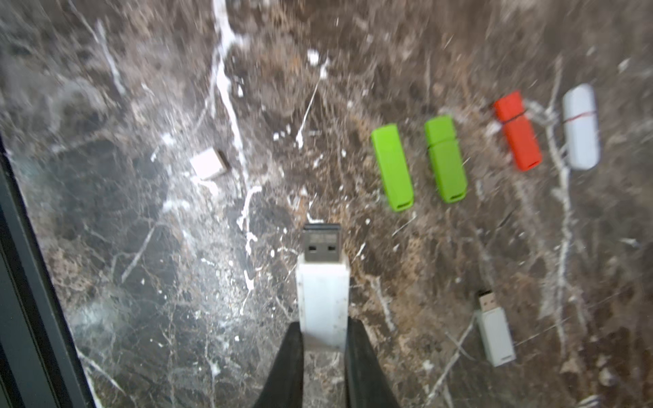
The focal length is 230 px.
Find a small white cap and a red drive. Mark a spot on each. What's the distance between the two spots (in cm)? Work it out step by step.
Small white cap: pixel (207, 163), depth ≈ 15.8 cm
Red drive: pixel (508, 106), depth ≈ 17.2 cm
Offset in the image plane ≈ 22.4 cm
Depth offset = 17.2 − 15.8 = 1.4 cm
Straight-line distance = √(offset in the image plane² + depth offset²) = √(22.4² + 1.4²) = 22.4 cm
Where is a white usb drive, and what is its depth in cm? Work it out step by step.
Pixel: (490, 316)
Edge pixels: (484, 292), (503, 363)
Size in pixels = √((503 − 484)² + (363 − 292)²) = 73 px
Real size ≈ 5.5 cm
Depth = focal length × real size / size in pixels = 230 × 5.5 / 73 = 17.3 cm
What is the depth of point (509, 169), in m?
0.182
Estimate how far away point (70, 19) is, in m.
0.155
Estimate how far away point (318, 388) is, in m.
0.177
